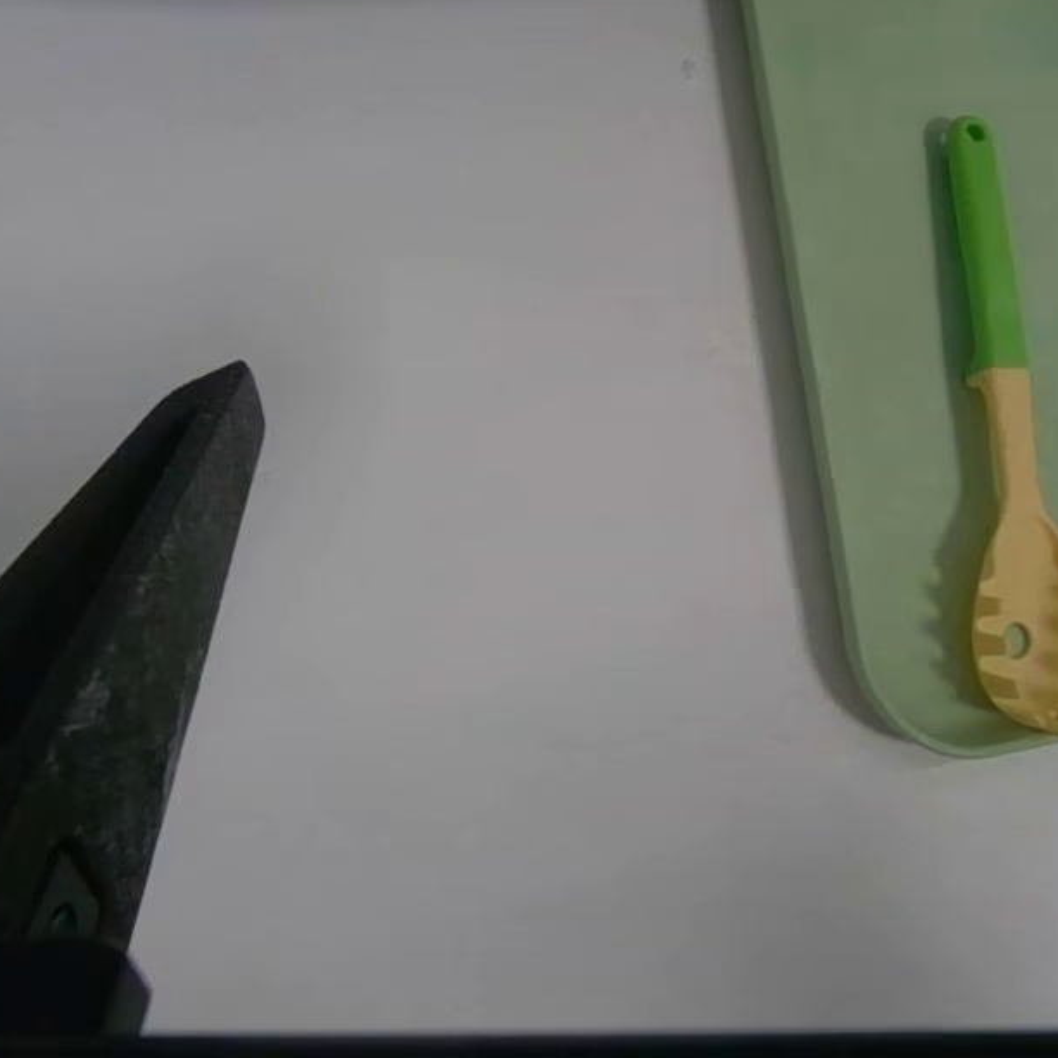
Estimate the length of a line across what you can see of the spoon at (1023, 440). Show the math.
Actual span ≈ 15.3 cm
Edges: (1001, 187), (1049, 732)
Span in the image = √((1049 − 1001)² + (732 − 187)²) = 547 px
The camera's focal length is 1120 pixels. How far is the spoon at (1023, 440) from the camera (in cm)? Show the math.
Distance = focal length × actual span / span in the image = 1120 × 15.3 / 547 = 31.3 cm
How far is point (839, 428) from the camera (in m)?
0.308
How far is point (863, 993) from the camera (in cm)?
28.8
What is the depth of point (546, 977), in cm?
27.0
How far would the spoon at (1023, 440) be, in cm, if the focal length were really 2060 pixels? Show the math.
Distance = focal length × actual span / span in the image = 2060 × 15.3 / 547 = 57.6 cm
